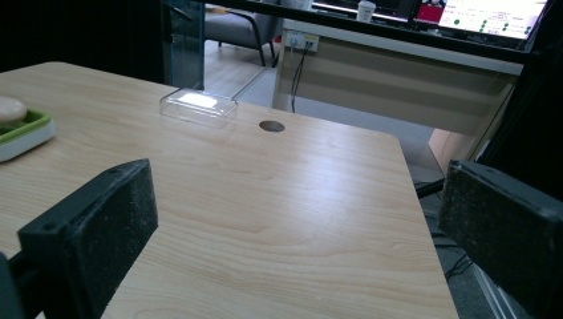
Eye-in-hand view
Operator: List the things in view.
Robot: In view are a wood-grain table with a round dark spot, a clear container, a green and white dish with a pale rounded object, two dark gripper fingers, a grey chair, another desk, a white cup, cables and lit screens.
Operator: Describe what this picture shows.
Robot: A pale wood-grain table is seen between two dark gripper fingers, with a clear plastic container and a green and white dish holding a pale rounded object on it, and an office area with a chair and screens behind.
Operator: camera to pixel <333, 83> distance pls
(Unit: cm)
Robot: 127.5 centimeters
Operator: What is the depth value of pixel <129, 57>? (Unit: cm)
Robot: 119.7 centimeters
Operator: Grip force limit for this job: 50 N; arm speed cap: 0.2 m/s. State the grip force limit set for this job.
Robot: The grip force limit is 50 N.
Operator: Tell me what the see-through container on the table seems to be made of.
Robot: It seems to be made of clear plastic.
